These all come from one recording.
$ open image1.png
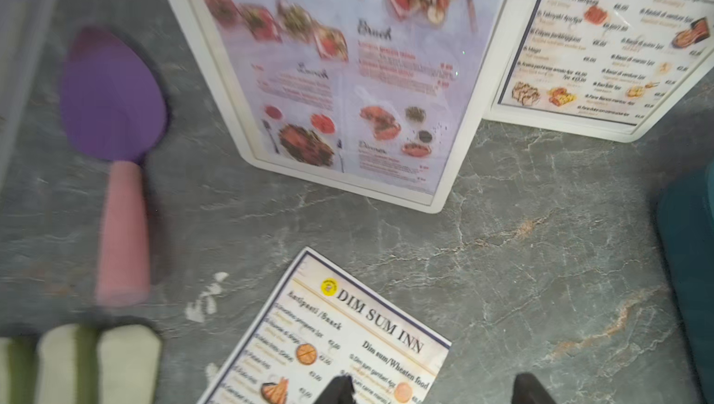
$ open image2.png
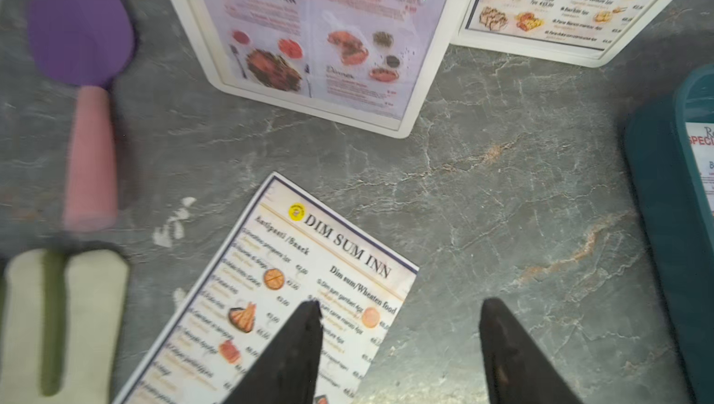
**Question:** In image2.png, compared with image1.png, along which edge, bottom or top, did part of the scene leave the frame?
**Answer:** top

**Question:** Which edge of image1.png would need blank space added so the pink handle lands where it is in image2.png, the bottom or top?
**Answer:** bottom

